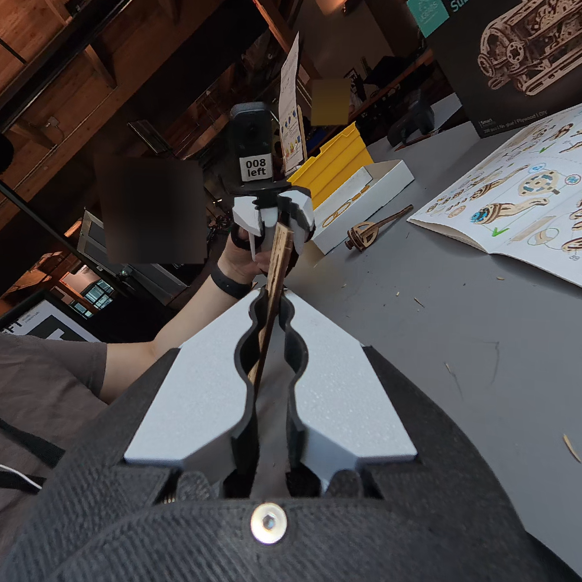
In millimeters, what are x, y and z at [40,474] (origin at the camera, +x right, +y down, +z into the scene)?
(-227, 167, 245)

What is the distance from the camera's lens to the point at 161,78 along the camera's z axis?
4626 millimetres

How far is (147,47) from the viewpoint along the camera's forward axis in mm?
4400

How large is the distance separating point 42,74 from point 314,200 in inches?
169.62

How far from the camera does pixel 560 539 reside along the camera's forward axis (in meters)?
0.098

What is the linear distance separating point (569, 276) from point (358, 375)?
0.154 m

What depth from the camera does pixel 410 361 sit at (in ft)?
0.659

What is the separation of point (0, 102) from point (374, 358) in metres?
4.669

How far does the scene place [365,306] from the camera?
0.952ft

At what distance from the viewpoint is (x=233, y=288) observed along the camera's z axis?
1.437ft

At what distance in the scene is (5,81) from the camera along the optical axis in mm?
3290

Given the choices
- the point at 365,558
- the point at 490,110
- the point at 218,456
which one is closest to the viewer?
the point at 365,558

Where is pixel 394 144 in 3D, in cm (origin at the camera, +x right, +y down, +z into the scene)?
(22.9, -32.2, 71.7)

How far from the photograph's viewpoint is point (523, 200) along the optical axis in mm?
231

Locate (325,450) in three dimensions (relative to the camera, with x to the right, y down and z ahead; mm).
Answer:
(8, 36, 65)

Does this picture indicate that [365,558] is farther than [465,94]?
No

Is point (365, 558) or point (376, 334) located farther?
point (376, 334)

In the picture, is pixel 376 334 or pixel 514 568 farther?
pixel 376 334

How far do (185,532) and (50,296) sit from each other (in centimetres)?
98.9

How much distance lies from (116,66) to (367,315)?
5.696m

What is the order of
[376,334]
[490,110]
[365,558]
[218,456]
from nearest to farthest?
[365,558] < [218,456] < [376,334] < [490,110]

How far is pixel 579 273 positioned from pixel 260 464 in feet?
0.756

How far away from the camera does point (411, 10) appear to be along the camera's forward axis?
35.4 centimetres
